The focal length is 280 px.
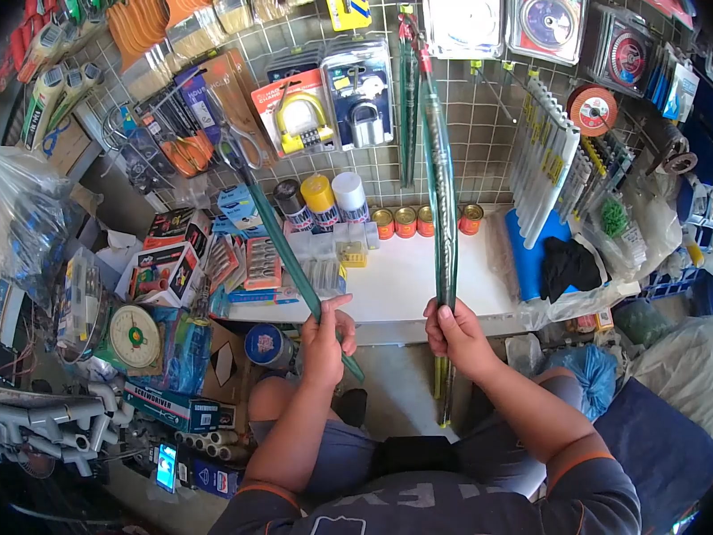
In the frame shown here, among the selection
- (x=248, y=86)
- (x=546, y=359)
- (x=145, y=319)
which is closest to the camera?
(x=248, y=86)

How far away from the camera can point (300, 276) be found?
38.7 cm

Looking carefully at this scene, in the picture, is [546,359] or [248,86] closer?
[248,86]

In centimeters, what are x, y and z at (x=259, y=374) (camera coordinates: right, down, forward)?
(-30.4, 33.5, 78.0)

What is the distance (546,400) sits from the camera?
0.292 m

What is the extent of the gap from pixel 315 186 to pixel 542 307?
58.6 cm

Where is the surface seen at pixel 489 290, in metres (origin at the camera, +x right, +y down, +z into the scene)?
(0.323, 0.057, 0.612)

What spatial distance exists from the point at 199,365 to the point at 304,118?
587 mm

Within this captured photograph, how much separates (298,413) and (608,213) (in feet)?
2.619

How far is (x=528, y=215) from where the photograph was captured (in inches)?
17.54

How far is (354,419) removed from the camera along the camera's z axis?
804 millimetres

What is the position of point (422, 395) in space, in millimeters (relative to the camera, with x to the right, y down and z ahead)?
(218, 428, 825)

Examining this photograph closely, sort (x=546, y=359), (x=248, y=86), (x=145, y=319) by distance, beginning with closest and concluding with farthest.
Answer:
(x=248, y=86) < (x=145, y=319) < (x=546, y=359)

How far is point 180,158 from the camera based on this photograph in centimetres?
47.4

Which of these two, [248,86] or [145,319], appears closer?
[248,86]

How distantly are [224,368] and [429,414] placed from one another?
2.154 feet

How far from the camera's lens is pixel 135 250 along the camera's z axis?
24.14 inches

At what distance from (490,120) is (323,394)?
599 millimetres

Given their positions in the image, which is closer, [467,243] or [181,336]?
[181,336]

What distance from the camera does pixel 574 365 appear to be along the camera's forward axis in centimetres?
51.4

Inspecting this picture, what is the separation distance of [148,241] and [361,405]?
84.3 cm

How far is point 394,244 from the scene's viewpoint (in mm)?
703

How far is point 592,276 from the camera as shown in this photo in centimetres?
48.8
